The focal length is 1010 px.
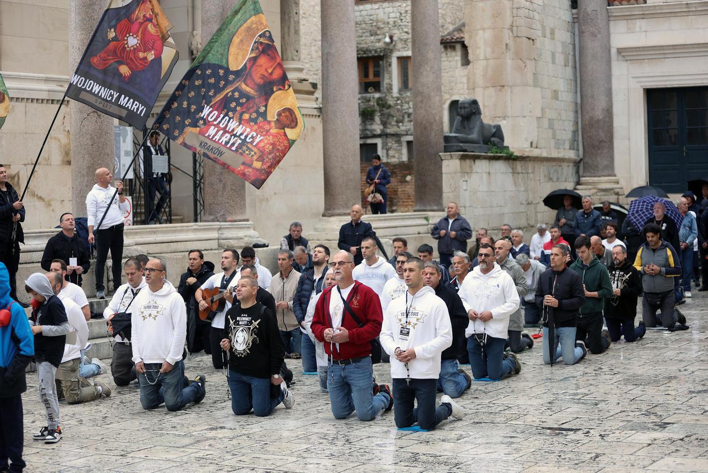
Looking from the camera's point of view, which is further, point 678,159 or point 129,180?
point 678,159

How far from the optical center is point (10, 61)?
16797 mm

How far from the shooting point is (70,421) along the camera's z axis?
976cm

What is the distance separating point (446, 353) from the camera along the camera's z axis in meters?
10.5

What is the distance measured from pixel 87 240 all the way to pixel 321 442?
627 cm

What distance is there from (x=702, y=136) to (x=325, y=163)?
12.7 metres

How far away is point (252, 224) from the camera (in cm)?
1709

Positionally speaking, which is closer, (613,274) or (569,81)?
(613,274)

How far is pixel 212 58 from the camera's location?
526 inches

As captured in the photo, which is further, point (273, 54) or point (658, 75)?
point (658, 75)

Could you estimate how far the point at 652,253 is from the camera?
603 inches

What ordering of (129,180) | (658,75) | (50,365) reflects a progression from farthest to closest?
(658,75)
(129,180)
(50,365)

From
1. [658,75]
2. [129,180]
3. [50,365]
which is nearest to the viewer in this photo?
[50,365]

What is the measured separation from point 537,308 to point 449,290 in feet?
19.9

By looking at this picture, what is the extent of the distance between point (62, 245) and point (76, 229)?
0.94 meters

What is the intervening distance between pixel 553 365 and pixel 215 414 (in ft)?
15.0

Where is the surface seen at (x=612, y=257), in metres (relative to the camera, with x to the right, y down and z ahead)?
(3.88, 0.32, 15.18)

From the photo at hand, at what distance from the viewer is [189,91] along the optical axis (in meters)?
13.1

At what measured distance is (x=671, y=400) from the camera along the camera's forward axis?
9961mm

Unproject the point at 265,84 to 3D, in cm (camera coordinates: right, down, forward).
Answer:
(-117, -201, 1336)

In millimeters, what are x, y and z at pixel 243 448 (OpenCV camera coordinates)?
(-929, 1782, 8492)

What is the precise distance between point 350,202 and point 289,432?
10.8 m

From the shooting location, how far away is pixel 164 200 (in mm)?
18266
